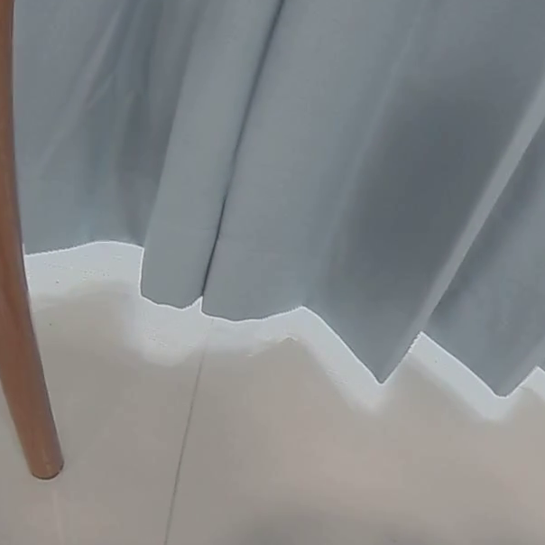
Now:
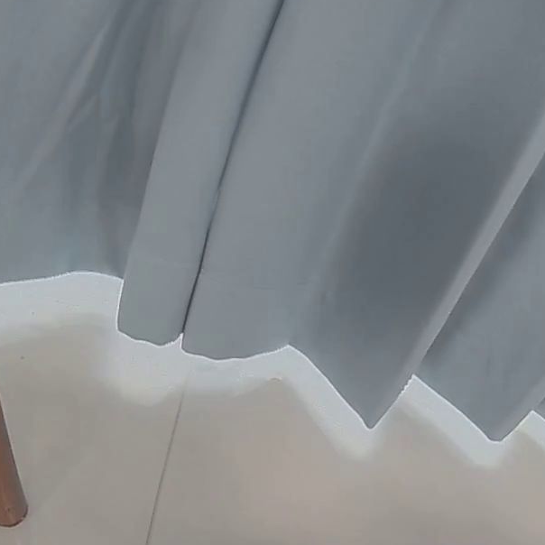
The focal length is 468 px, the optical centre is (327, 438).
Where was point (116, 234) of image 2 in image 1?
[136, 204]
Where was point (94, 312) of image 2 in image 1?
[116, 279]
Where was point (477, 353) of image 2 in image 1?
[483, 311]
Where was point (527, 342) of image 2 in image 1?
[531, 300]
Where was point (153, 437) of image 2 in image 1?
[177, 394]
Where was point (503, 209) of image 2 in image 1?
[503, 174]
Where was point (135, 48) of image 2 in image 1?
[148, 27]
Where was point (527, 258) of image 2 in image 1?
[530, 220]
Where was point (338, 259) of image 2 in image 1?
[348, 223]
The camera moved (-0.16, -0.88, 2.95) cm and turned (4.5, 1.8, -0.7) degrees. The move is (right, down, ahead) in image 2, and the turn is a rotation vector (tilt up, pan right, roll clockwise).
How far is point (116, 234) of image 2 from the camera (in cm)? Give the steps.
Same point in image 1: (136, 204)
Lens distortion: too large to triangulate
Depth ≈ 44.0 cm
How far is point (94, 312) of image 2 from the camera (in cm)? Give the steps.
Same point in image 1: (116, 279)
Lens distortion: too large to triangulate
Depth ≈ 47.4 cm
